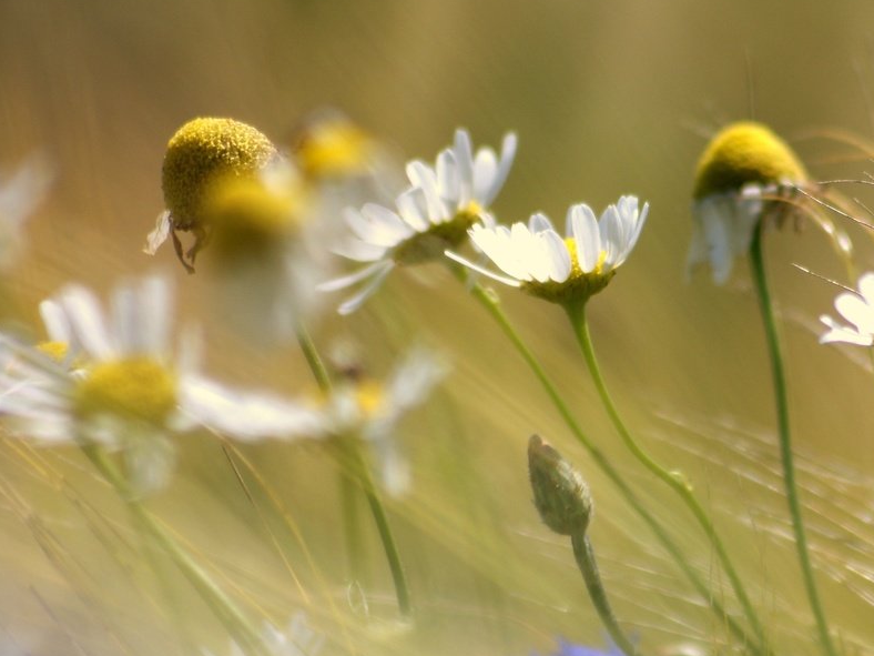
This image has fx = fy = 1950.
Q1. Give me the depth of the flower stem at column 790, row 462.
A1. 23 cm

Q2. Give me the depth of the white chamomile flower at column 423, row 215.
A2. 25 cm

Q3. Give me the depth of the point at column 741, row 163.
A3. 26 cm

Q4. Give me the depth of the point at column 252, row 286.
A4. 17 cm

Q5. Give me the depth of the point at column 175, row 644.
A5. 21 cm

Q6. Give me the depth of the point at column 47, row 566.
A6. 23 cm

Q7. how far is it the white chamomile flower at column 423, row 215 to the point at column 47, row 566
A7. 6 cm

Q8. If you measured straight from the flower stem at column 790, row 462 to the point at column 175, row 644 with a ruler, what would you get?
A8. 7 cm

